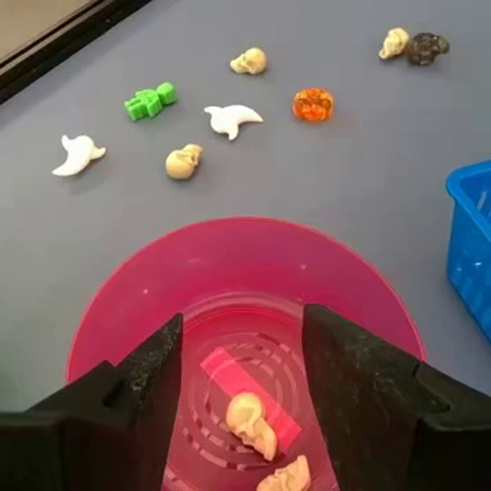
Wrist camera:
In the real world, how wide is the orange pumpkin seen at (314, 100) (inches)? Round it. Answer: 1 inch
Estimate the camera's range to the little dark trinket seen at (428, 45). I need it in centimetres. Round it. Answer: 28 centimetres
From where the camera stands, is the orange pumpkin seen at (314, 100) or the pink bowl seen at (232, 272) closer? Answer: the pink bowl
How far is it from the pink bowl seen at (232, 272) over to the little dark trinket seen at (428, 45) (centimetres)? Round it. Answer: 21 centimetres
